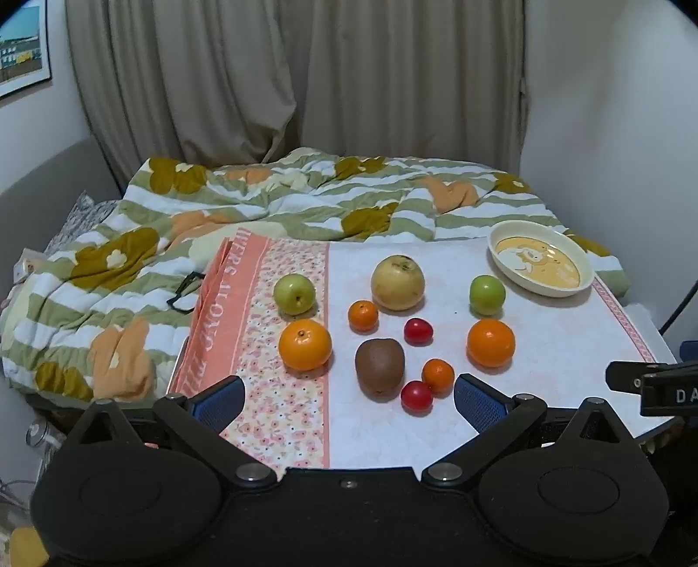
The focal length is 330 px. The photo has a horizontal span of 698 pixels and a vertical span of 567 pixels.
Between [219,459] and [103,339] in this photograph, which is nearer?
[219,459]

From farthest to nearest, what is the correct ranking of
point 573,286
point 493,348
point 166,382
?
point 166,382, point 573,286, point 493,348

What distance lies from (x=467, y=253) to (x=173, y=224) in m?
0.871

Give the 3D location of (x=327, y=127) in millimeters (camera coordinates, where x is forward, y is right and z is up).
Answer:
(1374, -102, 833)

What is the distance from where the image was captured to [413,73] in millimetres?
1176

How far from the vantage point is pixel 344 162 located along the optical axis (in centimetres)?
126.2

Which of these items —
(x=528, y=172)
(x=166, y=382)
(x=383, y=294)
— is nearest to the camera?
(x=383, y=294)

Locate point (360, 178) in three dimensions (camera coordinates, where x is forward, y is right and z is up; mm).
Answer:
(1184, 44, 481)

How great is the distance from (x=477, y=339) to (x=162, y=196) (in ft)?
3.696

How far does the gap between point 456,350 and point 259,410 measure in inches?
9.21

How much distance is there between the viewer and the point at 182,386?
12.01 inches

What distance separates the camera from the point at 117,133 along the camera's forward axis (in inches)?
44.95

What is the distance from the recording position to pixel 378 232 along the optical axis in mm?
869

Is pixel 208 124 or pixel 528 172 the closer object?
pixel 208 124

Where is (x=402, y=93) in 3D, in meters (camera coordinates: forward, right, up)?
(1.260, 0.243, 0.967)

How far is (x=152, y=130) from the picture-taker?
3.925ft

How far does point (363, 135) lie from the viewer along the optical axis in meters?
1.432

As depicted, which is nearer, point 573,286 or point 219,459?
point 219,459

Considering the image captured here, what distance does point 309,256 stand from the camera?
52.2 centimetres

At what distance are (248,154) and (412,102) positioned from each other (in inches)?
31.63

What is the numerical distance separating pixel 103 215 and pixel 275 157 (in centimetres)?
83.4

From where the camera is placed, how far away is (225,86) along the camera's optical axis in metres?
1.105

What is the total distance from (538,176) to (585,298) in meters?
1.100
